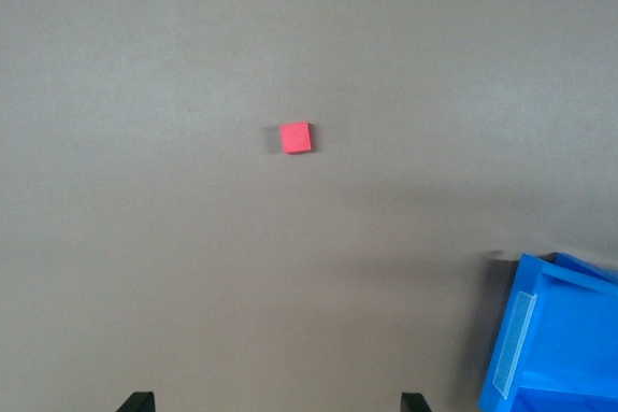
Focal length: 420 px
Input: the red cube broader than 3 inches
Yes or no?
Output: No.
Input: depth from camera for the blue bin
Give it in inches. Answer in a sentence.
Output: Its depth is about 25.5 inches.
